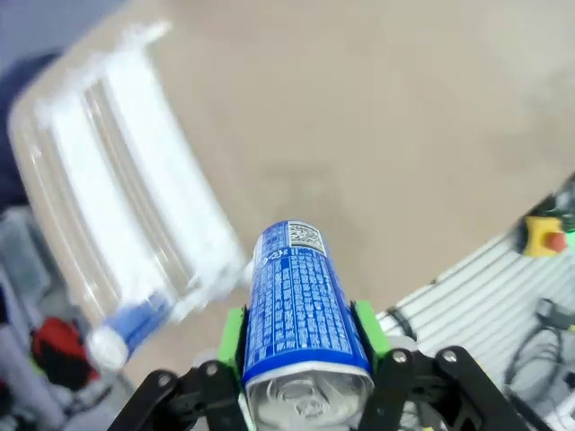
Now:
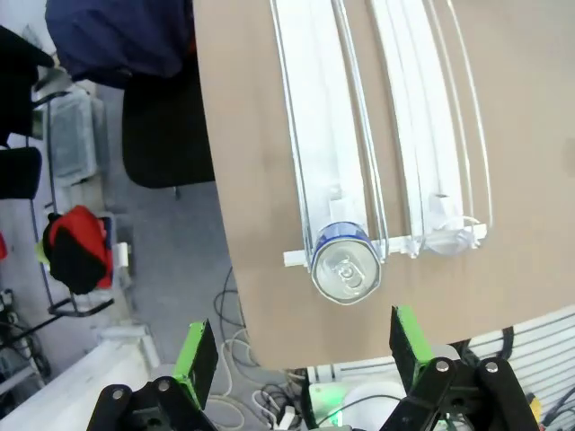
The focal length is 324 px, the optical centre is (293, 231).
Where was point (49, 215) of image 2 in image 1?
[31, 332]
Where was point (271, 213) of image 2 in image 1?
[109, 305]
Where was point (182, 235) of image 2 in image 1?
hidden
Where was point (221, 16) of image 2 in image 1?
[33, 172]
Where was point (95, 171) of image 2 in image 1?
[50, 281]
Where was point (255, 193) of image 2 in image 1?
[95, 295]
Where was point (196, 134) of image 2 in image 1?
hidden
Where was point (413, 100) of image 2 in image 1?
[162, 180]
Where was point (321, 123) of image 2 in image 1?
[109, 230]
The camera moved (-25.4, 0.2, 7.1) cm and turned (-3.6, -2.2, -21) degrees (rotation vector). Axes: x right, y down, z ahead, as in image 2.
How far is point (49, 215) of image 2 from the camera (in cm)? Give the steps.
In image 1: (31, 332)
Lens distortion: too large to triangulate
Depth by eye ~ 121.6 cm
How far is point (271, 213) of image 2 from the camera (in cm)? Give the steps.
In image 1: (109, 305)
Lens distortion: too large to triangulate
Depth by eye ~ 37.4 cm
